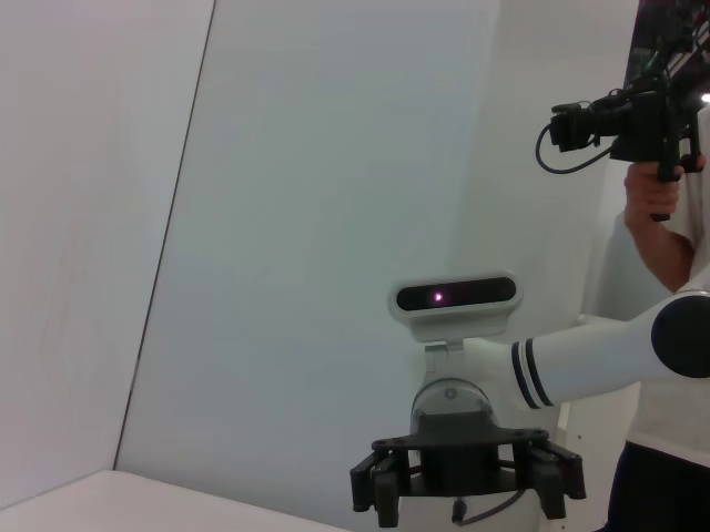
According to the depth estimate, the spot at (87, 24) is 67.5 cm from the camera.
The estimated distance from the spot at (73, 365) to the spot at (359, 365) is 36.9 cm.
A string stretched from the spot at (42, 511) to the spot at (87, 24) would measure 51.0 cm.
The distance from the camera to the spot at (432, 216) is 94.6 cm.
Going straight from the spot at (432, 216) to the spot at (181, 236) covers 35.3 cm.
